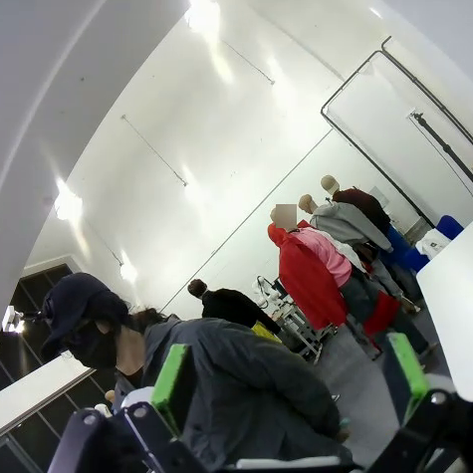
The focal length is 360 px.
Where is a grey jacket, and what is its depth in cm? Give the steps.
Position in the image: (341, 219)
Edges: (316, 208), (390, 245)
Size in the image = √((390 - 316)² + (245 - 208)²) = 83 px
True size ≈ 77.2 cm
Distance = focal length × true size / size in the image = 360 × 77.2 / 83 = 334.8 cm
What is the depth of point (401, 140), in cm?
328.3
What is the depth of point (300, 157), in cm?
518.2
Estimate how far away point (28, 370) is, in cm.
578.5
